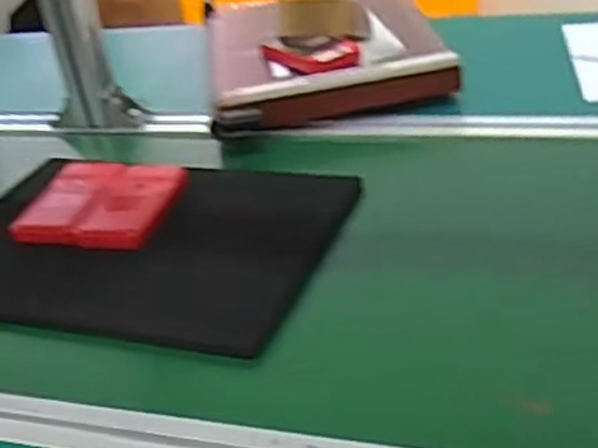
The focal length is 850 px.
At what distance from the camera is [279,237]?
0.669 metres

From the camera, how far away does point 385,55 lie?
889mm

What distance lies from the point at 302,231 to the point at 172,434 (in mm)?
209

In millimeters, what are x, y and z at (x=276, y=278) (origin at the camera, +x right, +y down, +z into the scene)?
(-17, 40, 626)

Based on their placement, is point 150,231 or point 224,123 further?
point 224,123

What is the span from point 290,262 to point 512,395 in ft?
1.636

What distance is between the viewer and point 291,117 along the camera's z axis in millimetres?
854

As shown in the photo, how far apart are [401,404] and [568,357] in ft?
0.678

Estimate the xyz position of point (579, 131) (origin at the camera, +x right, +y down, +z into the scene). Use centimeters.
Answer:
(27.8, -9.2, 84.1)

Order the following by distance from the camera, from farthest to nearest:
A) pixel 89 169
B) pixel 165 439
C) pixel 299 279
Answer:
1. pixel 89 169
2. pixel 299 279
3. pixel 165 439

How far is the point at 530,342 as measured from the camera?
101.3 centimetres

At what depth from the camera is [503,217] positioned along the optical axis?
975mm

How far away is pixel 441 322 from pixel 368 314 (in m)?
0.090

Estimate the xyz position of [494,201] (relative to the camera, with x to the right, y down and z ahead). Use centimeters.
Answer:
(22.4, -2.6, 96.9)

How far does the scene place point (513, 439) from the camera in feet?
3.367

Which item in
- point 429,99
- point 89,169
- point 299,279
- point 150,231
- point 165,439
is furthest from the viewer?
point 429,99

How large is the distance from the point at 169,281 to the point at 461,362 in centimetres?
49.9

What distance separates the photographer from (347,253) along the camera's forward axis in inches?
37.92

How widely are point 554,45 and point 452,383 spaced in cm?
41.1

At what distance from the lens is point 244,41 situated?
3.295 feet

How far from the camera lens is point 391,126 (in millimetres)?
881

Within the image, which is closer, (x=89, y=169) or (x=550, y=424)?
(x=89, y=169)

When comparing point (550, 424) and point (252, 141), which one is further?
point (550, 424)
